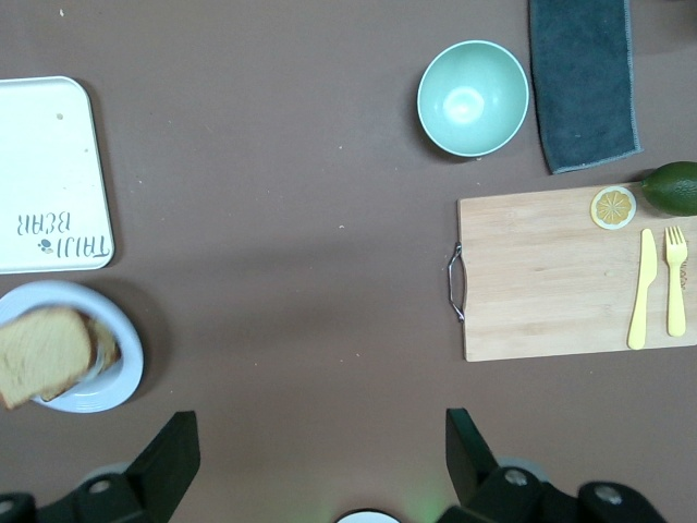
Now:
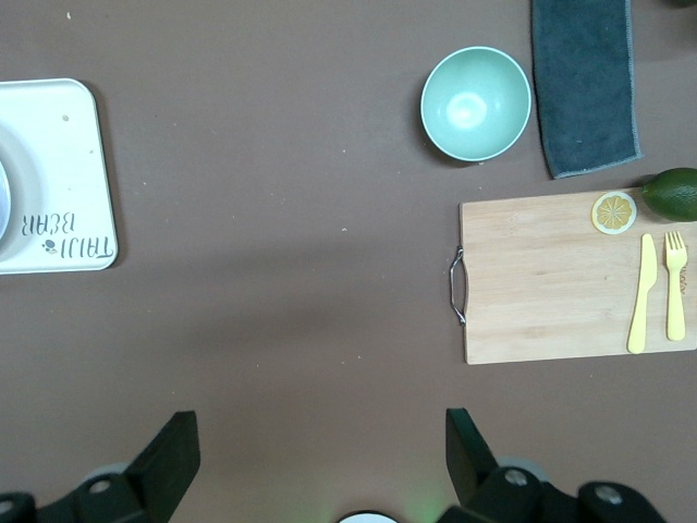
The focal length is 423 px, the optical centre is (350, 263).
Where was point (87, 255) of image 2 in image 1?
[83, 254]
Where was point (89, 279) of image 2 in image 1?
[86, 278]
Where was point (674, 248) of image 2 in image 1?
[674, 243]
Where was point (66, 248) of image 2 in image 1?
[62, 248]
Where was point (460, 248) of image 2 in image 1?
[458, 245]
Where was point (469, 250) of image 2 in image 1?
[468, 246]
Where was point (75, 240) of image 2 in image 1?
[71, 239]
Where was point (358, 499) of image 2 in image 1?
[359, 498]
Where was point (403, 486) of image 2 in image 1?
[403, 484]
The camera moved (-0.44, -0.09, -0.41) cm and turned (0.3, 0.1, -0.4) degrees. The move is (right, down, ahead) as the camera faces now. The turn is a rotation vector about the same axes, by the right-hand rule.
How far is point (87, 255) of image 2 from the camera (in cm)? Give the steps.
Same point in image 1: (83, 254)
Lens distortion: small
With the camera's turn undone = (83, 254) rotated by (-0.3, -0.1, 0.4) degrees = (82, 254)
Parallax in x = 82 - 87 = -5 px, too small to triangulate
Depth ≈ 61.3 cm
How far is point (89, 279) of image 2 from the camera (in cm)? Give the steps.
Same point in image 1: (86, 278)
Lens distortion: small
With the camera's turn undone = (86, 278) rotated by (-0.3, -0.1, 0.4) degrees = (85, 278)
Parallax in x = 85 - 89 = -4 px, too small to triangulate
Depth ≈ 62.4 cm
